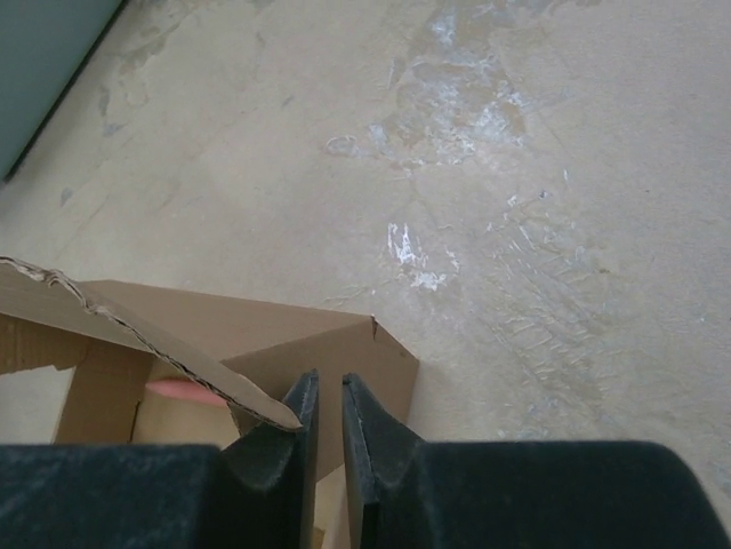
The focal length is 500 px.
Tell me how far into the scene the surface at <631, 259> sits, measured from the camera.
A. 14.1 cm
B. 9.3 cm
C. 21.3 cm
C
Where along the depth axis is the surface at <487, 332>, counting from the camera?
A. 90.7 cm
B. 45.6 cm
C. 180.5 cm
D. 22.9 cm
D
whats closer to the camera the surface at <371, 231> or the surface at <214, 46>
A. the surface at <214, 46>
B. the surface at <371, 231>
B
closest to cam between the surface at <701, 61> and the surface at <255, 265>?
A. the surface at <701, 61>
B. the surface at <255, 265>
A
camera to the surface at <690, 143> distance pls
A. 21.6 cm
B. 38.9 cm
A
The surface at <255, 265> is how far from the surface at <690, 143>?
A. 22.7 cm
B. 38.4 cm
A
